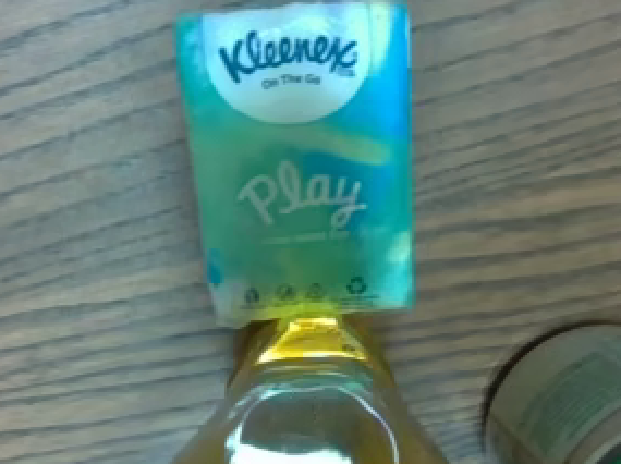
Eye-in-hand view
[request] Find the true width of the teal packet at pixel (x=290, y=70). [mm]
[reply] 51 mm.
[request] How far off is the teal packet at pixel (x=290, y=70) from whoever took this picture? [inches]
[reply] 6.2 in.
